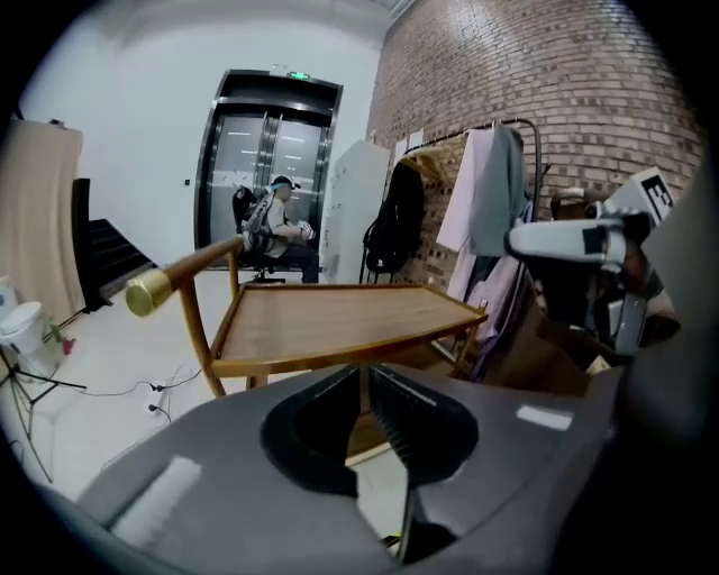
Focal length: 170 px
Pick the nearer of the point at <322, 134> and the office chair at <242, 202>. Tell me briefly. The office chair at <242, 202> is nearer.
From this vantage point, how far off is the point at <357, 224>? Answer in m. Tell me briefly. Somewhere near 1.81 meters.
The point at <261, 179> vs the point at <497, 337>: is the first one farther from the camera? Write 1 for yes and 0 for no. 1
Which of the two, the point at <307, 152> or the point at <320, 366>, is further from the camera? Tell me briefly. the point at <307, 152>
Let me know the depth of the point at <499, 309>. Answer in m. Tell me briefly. 0.49 meters.
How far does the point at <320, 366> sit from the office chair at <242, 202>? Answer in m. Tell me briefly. approx 1.85 meters
